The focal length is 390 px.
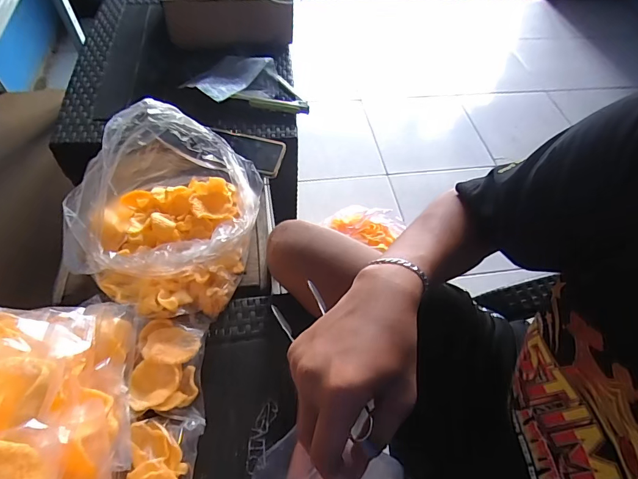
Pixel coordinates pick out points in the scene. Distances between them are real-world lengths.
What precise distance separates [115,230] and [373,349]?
393mm

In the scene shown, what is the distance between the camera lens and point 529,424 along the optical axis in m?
0.351

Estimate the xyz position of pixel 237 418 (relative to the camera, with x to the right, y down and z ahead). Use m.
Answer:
(-0.095, 0.208, 0.447)

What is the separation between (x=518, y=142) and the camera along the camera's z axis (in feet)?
4.940

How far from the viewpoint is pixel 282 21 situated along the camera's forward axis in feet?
2.635

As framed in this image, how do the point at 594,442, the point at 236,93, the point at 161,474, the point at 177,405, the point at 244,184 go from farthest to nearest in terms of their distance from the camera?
the point at 236,93, the point at 244,184, the point at 177,405, the point at 161,474, the point at 594,442

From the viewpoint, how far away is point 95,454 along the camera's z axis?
338mm

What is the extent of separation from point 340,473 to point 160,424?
0.815ft

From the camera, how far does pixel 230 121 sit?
706mm

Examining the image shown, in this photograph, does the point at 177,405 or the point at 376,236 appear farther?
the point at 376,236

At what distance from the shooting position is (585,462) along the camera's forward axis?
0.983ft

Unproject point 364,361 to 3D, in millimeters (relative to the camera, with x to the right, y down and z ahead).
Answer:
(28, 76, 241)

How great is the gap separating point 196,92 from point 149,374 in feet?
1.626

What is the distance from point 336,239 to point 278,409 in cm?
21.3

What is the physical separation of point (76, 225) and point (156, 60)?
0.484 metres

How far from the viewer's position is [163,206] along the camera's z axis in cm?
54.9

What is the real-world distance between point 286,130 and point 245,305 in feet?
1.162

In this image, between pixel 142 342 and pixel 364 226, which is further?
pixel 364 226

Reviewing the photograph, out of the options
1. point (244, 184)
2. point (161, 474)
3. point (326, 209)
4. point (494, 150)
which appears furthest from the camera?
point (494, 150)

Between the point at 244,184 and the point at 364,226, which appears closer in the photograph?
the point at 244,184

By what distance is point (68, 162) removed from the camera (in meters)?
0.672

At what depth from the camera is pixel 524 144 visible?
5.004 feet

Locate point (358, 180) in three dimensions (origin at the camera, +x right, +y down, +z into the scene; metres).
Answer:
(0.124, -0.187, 1.233)
